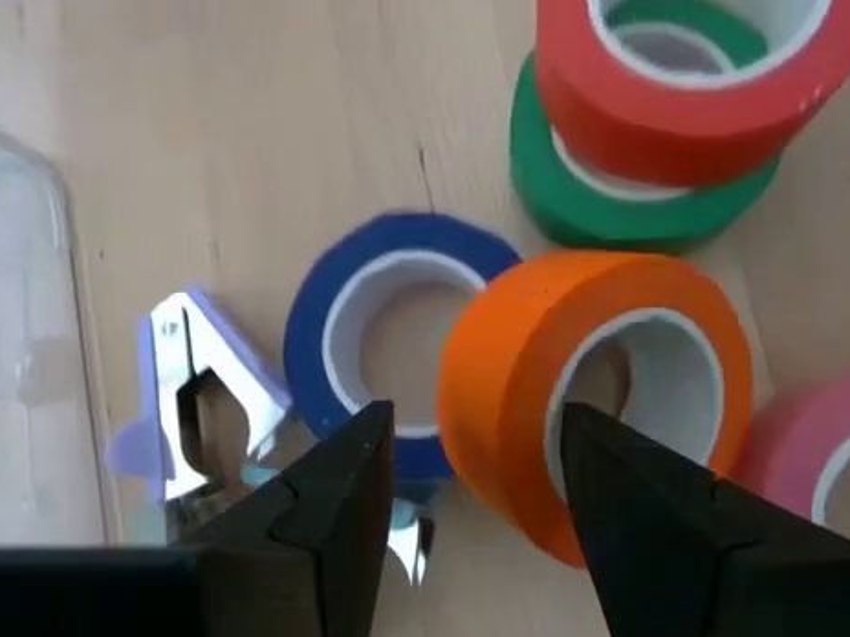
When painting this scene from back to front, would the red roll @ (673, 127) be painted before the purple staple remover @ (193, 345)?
no
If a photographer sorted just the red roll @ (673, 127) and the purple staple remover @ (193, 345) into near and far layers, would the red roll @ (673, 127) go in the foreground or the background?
the foreground
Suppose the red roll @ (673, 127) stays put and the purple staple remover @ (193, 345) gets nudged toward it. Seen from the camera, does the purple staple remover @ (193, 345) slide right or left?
right
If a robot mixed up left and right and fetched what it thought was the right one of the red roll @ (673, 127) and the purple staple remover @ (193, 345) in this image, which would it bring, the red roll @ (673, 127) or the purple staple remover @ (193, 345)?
the purple staple remover
